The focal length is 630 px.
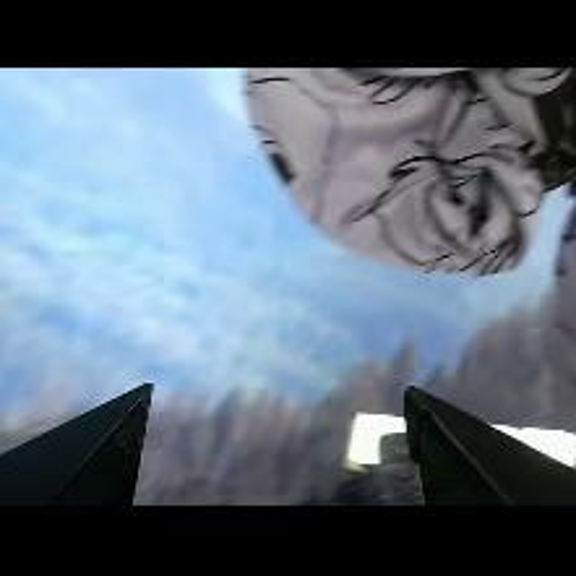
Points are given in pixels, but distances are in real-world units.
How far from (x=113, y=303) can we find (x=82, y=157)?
0.233ft

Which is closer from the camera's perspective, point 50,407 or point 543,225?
point 50,407

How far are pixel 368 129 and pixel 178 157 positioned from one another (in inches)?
4.48

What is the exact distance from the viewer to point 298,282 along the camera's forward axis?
34.2 cm

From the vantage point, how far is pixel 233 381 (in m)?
0.324

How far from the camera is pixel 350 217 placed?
357 mm

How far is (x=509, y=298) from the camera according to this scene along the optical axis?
0.402m

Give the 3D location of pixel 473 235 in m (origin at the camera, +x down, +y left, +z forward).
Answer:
(-0.032, -0.114, 0.391)

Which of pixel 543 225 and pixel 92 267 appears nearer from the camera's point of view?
pixel 92 267

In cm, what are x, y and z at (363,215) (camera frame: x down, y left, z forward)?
(-4.2, -4.3, 36.1)

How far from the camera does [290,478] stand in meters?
0.338

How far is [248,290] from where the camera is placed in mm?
330

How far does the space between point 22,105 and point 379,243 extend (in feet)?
0.659

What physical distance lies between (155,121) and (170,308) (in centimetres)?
9.4

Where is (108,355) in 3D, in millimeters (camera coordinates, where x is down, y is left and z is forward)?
(32, 85, 295)

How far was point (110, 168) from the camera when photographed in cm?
30.1

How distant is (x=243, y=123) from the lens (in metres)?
0.330

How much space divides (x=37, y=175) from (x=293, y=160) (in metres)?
0.132

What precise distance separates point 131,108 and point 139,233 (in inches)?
2.44

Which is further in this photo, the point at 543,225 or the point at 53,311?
the point at 543,225

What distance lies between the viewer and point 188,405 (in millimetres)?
316
